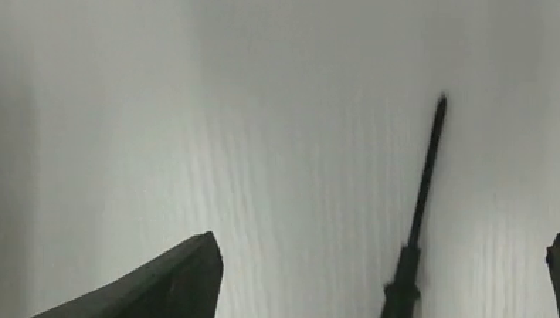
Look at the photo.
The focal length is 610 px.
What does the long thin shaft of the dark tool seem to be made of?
Metal
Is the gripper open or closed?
The gripper is open.
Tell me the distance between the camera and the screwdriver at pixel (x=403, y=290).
That's 28.0 cm.
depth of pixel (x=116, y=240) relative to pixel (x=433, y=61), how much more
It's 4.3 cm deeper.
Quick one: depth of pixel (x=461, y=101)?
The depth is 27.5 cm.
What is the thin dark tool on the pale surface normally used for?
Turning screws
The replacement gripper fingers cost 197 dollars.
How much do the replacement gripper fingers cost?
197 dollars
